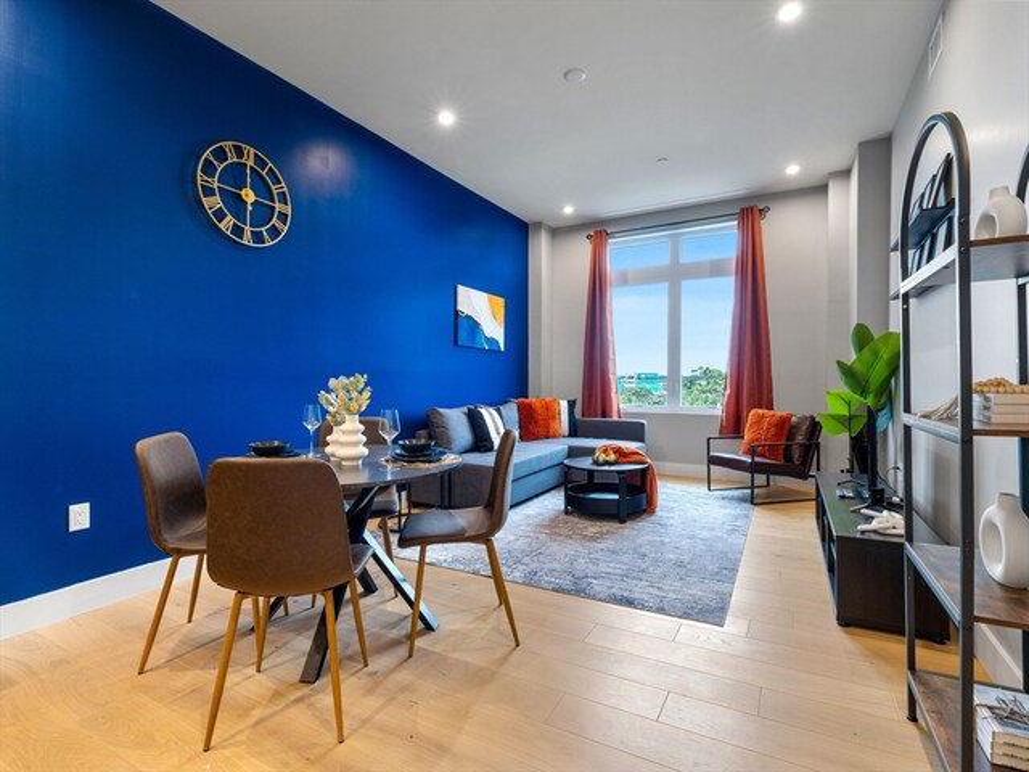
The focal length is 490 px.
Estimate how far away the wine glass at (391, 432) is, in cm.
230.7
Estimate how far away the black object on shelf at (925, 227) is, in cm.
257.8
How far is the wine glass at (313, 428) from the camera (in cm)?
227.0
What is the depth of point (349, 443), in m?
2.174
